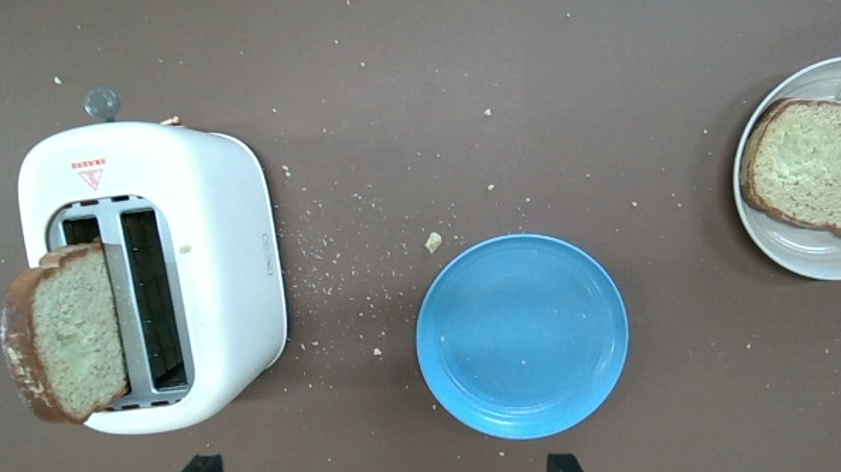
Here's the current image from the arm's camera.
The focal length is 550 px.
Prompt: Turning the camera which way, left or right, would fail to move the toaster near (173,197) toward the centre of the frame?
Response: right

Prompt: To centre the toaster near (173,197) in the next shot, should the wrist yaw right or left?
Response: left

